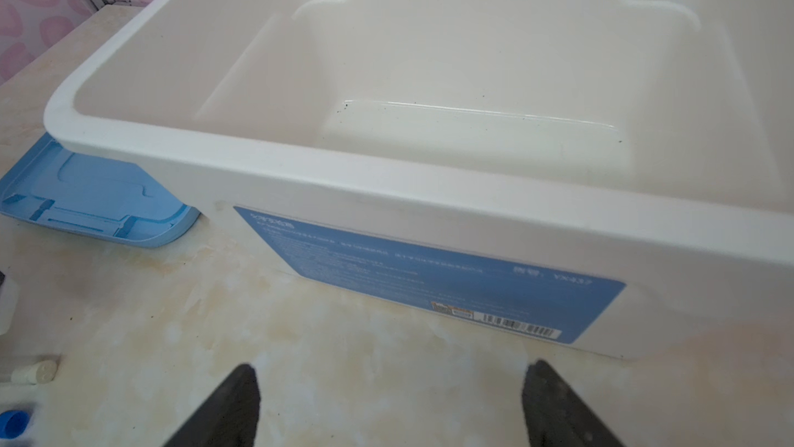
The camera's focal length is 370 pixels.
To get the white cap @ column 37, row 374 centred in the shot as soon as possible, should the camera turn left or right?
Left
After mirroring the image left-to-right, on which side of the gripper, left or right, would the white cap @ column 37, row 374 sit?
Right
